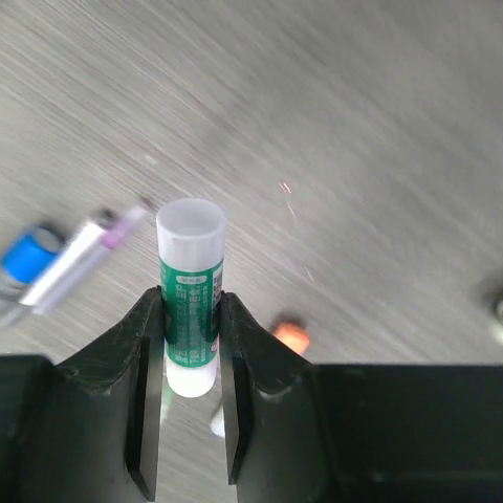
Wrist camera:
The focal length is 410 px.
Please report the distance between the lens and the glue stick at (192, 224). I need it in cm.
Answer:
11.2
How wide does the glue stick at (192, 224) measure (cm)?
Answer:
1.7
